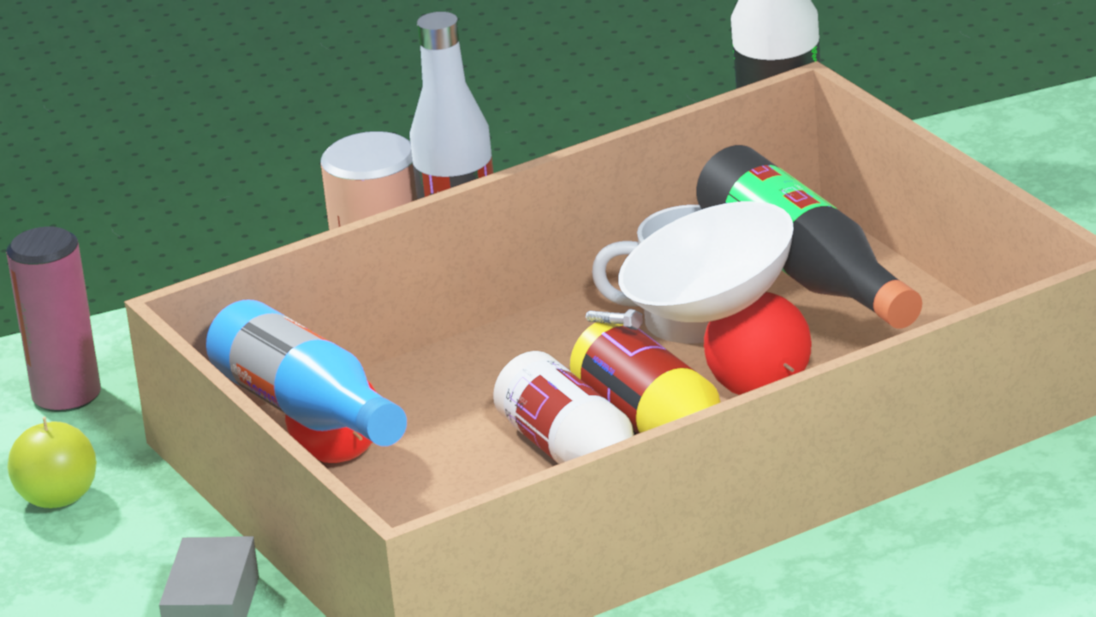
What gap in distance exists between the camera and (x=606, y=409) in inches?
116.99

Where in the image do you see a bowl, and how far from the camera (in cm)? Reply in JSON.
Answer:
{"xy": [709, 261], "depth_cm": 307.0}

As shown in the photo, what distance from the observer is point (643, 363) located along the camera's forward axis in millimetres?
3005

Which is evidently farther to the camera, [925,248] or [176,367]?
[925,248]

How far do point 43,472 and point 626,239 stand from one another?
0.515 meters

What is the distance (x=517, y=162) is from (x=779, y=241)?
92.28 inches

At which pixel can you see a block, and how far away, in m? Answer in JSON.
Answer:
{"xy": [211, 578], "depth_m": 2.870}

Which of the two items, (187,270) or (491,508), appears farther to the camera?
(187,270)

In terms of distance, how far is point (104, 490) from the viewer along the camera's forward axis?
3.046 m

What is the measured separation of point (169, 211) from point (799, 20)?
2170mm

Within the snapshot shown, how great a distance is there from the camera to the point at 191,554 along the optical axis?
2.897 m

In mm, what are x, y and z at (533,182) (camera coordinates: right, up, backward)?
(-11, 95, -3172)

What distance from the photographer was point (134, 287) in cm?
516.2

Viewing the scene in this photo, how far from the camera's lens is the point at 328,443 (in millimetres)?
3010

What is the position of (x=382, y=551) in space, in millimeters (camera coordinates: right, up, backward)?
(-108, -158, -2743)

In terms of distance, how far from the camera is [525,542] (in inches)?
109.91

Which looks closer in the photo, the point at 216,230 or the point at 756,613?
the point at 756,613

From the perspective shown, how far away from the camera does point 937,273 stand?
3.200 m

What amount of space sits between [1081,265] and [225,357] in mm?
613
